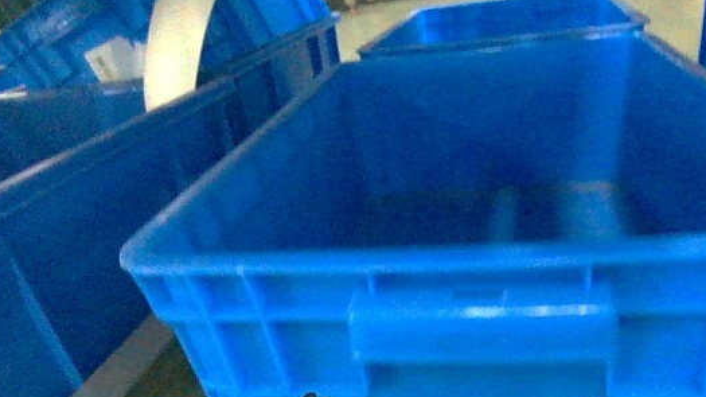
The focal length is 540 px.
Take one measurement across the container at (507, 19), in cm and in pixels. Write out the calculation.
Physical span ≈ 32.4 cm
Endpoints: (384, 33), (630, 7)
Span in the image = √((630 − 384)² + (33 − 7)²) = 247 px
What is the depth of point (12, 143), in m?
0.697
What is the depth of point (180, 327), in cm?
25.7
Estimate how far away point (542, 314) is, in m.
0.201
